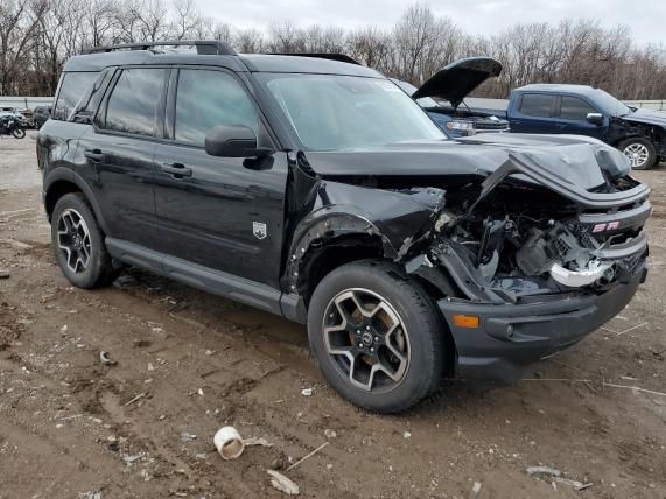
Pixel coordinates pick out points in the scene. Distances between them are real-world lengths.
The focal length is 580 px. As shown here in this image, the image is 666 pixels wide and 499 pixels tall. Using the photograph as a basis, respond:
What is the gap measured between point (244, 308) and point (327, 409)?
1.68 meters

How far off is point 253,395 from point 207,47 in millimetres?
2398

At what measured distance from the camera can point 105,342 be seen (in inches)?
163

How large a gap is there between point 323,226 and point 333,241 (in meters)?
0.10

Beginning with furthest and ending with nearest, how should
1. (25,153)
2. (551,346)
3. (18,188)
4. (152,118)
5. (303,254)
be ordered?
(25,153)
(18,188)
(152,118)
(303,254)
(551,346)

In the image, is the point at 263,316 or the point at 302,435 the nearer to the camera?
the point at 302,435

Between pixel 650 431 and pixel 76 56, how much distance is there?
5263mm

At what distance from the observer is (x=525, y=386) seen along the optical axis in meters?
3.56

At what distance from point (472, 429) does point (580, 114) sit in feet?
38.0

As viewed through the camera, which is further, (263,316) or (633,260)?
(263,316)

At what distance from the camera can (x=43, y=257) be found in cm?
622

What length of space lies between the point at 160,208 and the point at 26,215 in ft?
18.0

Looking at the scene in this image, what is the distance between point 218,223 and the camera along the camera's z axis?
147 inches

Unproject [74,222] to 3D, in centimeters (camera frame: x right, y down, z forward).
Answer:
(-229, -24, 510)

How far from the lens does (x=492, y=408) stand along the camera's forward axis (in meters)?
3.31

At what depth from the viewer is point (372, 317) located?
3.10m

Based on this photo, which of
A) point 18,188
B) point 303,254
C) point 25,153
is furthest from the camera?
point 25,153

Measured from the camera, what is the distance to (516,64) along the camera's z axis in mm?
60928

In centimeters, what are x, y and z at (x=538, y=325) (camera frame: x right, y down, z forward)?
(96, 36, 271)

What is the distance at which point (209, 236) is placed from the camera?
151 inches

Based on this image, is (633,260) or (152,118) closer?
(633,260)

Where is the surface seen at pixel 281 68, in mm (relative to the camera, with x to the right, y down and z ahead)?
(-342, -1207, 3820)

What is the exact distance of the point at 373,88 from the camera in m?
4.27
